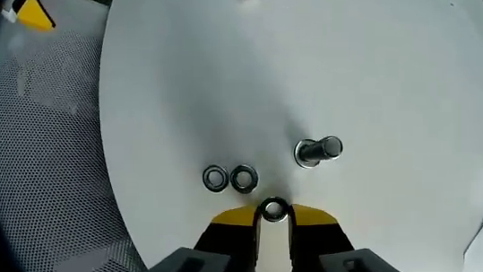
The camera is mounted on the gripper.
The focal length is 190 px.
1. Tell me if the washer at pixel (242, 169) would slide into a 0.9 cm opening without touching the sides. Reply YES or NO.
NO.
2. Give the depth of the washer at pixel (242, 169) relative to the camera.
It's 128 mm away.
